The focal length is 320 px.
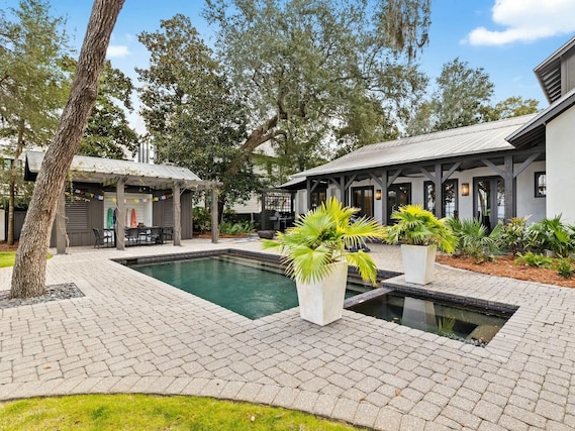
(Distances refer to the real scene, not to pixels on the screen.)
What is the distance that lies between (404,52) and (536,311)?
15.0 ft

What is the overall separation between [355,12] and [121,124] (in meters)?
13.4

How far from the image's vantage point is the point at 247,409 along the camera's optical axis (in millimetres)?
2011

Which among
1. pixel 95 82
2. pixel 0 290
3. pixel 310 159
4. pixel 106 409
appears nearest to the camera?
pixel 106 409

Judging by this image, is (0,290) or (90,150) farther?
(90,150)

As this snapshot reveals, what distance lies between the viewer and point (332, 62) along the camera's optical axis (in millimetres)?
13991

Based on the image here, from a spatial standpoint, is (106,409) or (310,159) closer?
(106,409)

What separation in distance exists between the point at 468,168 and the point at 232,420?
36.2ft

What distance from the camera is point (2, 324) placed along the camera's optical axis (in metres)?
3.69

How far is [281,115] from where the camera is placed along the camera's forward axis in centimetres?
1497

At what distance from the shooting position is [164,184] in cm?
1190

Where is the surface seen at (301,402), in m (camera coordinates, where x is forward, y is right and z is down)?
(2.05, 0.09, 1.21)

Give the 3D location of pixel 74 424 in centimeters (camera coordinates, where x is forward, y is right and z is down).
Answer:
(192, -124, 122)

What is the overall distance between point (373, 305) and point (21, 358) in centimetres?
388

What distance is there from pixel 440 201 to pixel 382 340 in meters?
7.35

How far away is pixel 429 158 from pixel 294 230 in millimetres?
6569

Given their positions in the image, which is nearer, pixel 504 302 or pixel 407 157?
pixel 504 302

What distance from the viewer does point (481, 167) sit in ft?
33.5

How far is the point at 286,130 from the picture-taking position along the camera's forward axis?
15.1 m

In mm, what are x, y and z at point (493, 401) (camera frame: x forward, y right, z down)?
(1977, 1321, 1189)

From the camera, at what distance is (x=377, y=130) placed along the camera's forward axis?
17.0 meters

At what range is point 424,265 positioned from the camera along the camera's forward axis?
16.3 ft

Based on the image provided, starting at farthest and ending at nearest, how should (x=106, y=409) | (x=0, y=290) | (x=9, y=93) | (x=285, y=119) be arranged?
(x=285, y=119)
(x=9, y=93)
(x=0, y=290)
(x=106, y=409)
